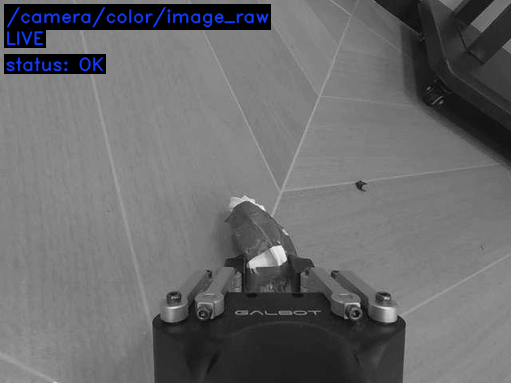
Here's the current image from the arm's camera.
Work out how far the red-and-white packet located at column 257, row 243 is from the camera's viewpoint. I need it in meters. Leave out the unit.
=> 0.193
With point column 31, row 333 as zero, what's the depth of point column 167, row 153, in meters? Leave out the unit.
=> 0.099
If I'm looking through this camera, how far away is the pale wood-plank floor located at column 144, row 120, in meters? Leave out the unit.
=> 0.264
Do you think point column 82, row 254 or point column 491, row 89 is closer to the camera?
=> point column 82, row 254
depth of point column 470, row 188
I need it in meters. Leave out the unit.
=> 0.466
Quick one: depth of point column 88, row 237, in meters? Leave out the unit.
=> 0.194
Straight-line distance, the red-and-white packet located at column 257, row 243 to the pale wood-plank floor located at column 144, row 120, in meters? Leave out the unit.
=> 0.150
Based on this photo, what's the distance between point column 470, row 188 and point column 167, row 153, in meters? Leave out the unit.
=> 0.448
